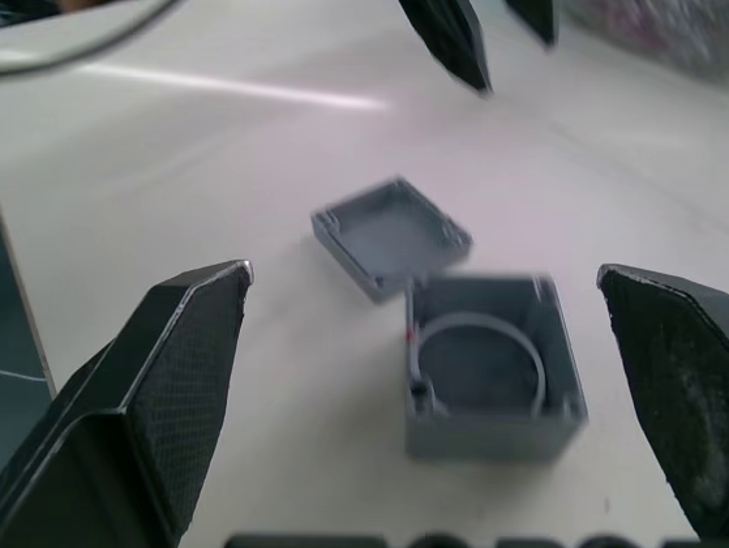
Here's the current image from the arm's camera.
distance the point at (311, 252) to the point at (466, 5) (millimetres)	161
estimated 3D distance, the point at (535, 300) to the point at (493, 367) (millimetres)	35
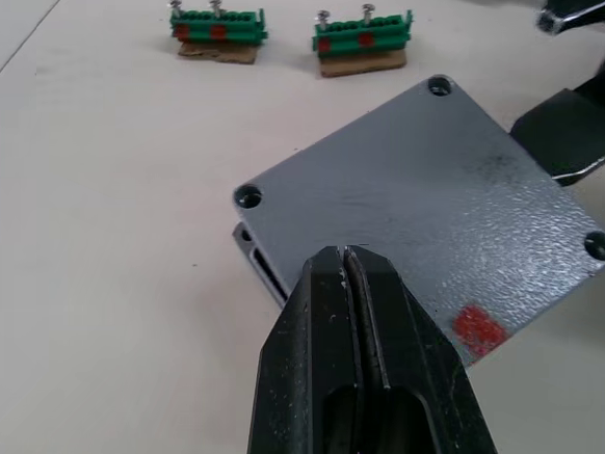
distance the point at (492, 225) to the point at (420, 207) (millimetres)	19
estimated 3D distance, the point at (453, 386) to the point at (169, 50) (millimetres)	216
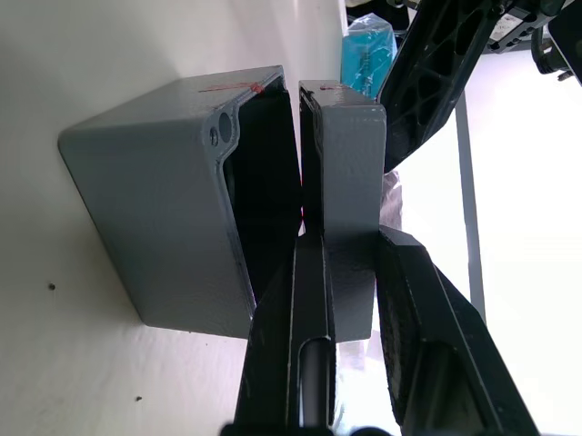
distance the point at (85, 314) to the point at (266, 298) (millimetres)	54
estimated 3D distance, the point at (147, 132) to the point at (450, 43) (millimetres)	106
